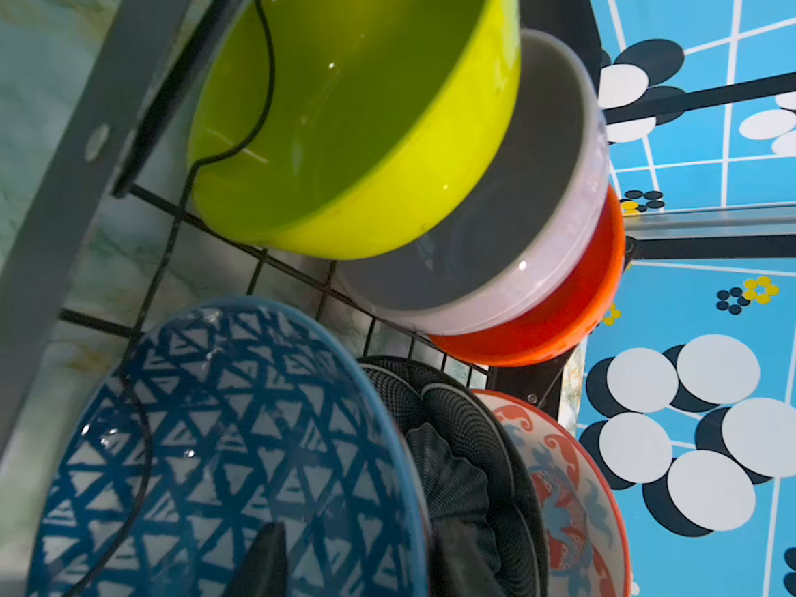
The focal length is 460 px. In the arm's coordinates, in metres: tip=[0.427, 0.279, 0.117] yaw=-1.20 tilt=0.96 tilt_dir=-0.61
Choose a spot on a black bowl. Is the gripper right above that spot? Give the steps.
Black bowl: pixel (466, 439)
Going straight down, the gripper lands at: (155, 455)
Error right in the picture ≈ 0.080 m
Error up in the picture ≈ 0.002 m
Picture right, in the arm's axes = (cos(yaw), sin(yaw)) = (cos(-1.20), sin(-1.20)) = (0.362, -0.932)
Picture up, in the arm's axes = (-sin(yaw), cos(yaw)) = (0.932, 0.362)
Move = error right × picture right + error up × picture up = 0.080 × (0.362, -0.932) + 0.002 × (0.932, 0.362) = (0.031, -0.074) m
Goal = tip + move = (0.427, 0.279) + (0.031, -0.074) = (0.458, 0.205) m
Length of the move = √(0.031² + (-0.074)²) = 0.080 m
Lined up (within 0.02 m)? 0.080 ≥ 0.02, so no
